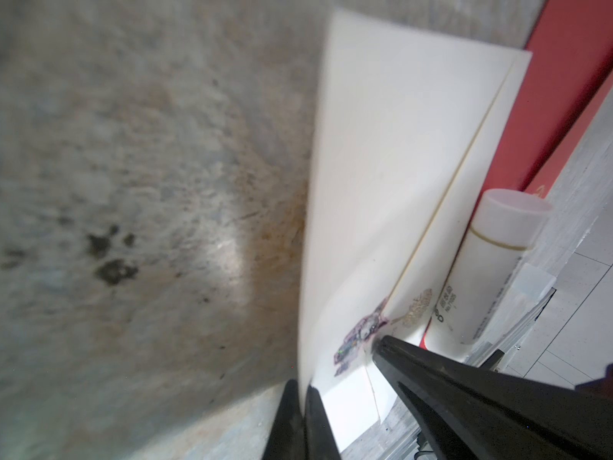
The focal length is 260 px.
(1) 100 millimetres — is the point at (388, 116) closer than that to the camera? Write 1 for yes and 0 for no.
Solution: 1
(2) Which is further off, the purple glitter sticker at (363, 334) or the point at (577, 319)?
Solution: The point at (577, 319)
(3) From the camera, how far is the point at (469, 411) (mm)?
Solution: Approx. 93 millimetres
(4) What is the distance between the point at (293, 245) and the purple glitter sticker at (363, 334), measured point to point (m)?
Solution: Approx. 0.06 metres
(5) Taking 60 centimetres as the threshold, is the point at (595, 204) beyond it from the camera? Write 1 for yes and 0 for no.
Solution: 0
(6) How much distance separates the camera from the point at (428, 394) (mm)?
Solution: Approx. 103 millimetres
